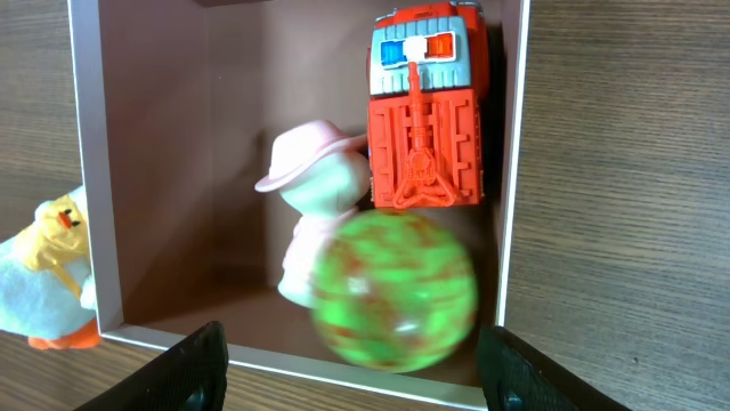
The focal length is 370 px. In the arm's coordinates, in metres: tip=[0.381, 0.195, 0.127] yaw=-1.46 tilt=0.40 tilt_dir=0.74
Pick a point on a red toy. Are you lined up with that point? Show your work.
Red toy: at (429, 53)
Spot straight below the gripper: (393, 280)
Gap right in the picture: about 0.011 m
Gap up in the picture: about 0.088 m
Picture right, in the arm's axes = (cos(yaw), sin(yaw)) = (cos(-1.46), sin(-1.46)) = (0.111, -0.994)
Picture up, in the arm's axes = (-sin(yaw), cos(yaw)) = (0.994, 0.111)
Move = gap right * picture right + gap up * picture up = 0.011 * (0.111, -0.994) + 0.088 * (0.994, 0.111) = (0.089, -0.001) m
Target = tip + move = (0.381, 0.195) + (0.089, -0.001) = (0.470, 0.194) m
Distance to move = sqrt(0.089^2 + (-0.001)^2) = 0.089 m
Lined up (within 0.02 m)? 0.089 >= 0.02, so no
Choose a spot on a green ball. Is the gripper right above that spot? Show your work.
Green ball: at (394, 308)
Spot straight below the gripper: (393, 280)
Gap right in the picture: about 0.001 m
Gap up in the picture: about -0.010 m
Picture right, in the arm's axes = (cos(yaw), sin(yaw)) = (cos(-1.46), sin(-1.46)) = (0.111, -0.994)
Picture up, in the arm's axes = (-sin(yaw), cos(yaw)) = (0.994, 0.111)
Move = gap right * picture right + gap up * picture up = 0.001 * (0.111, -0.994) + (-0.010) * (0.994, 0.111) = (-0.010, -0.002) m
Target = tip + move = (0.381, 0.195) + (-0.010, -0.002) = (0.371, 0.193) m
Distance to move = sqrt((-0.010)^2 + (-0.002)^2) = 0.010 m
Lined up (within 0.02 m)? 0.010 < 0.02, so yes
